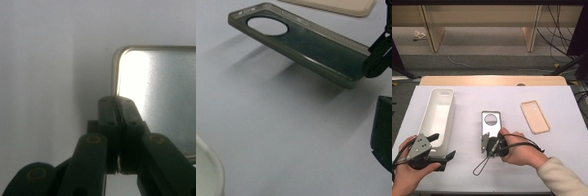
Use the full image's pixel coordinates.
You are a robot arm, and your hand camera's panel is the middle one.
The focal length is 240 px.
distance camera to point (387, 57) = 224 mm
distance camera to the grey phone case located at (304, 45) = 259 mm
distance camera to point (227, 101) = 249 mm
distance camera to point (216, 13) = 394 mm
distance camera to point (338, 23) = 387 mm
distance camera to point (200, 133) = 217 mm
